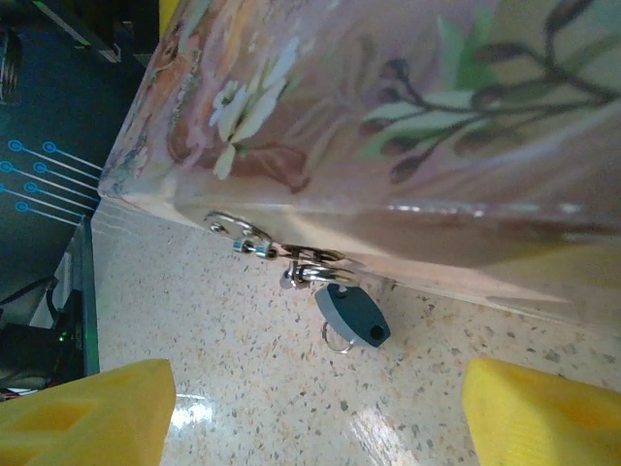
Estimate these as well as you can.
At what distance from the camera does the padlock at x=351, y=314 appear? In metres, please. Close to 0.127m.
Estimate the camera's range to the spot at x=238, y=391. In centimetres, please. Approximately 18.8cm.
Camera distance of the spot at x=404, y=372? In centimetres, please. 12.8cm or so.
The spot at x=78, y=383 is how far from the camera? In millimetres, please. 78mm from the camera.
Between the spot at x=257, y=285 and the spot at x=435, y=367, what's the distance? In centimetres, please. They're about 11.1cm apart.
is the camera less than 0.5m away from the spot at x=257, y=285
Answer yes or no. yes
